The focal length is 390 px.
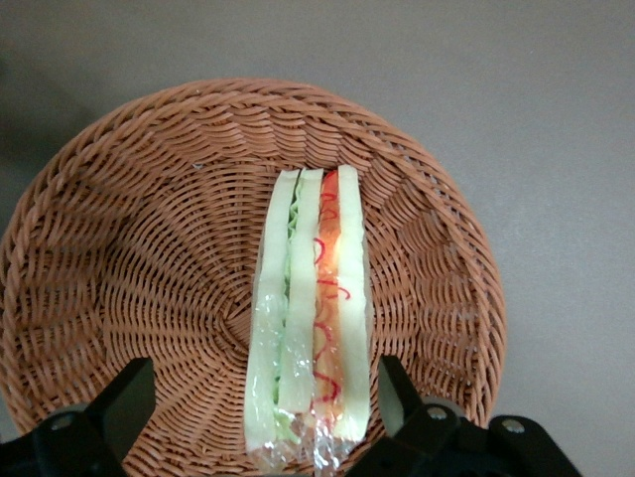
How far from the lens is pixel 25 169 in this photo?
0.258 m

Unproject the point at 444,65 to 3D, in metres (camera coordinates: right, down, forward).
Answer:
(0.080, -0.115, 0.246)

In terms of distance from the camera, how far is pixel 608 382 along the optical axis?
0.899 feet

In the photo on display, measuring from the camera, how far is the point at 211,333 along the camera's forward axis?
258 millimetres

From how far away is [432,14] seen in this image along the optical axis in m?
0.242

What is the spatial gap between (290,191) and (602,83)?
215 mm

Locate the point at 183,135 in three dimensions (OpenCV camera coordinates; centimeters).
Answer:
(-7.7, -6.1, 21.5)

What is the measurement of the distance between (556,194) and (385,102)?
0.426 feet

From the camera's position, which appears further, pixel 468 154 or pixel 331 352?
pixel 468 154

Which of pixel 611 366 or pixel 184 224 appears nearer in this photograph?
pixel 184 224

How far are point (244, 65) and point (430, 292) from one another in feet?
0.616

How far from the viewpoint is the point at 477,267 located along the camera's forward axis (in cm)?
20.4

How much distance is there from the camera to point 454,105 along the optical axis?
25.0 cm

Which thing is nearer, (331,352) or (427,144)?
(331,352)

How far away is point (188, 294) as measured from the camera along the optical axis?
0.253 m

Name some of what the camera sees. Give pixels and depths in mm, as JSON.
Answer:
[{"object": "reddish-brown wicker basket", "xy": [129, 248], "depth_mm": 249}, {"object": "sandwich", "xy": [309, 317], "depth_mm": 163}]

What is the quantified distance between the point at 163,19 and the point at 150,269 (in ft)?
0.528

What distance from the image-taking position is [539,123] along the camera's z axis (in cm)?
25.1
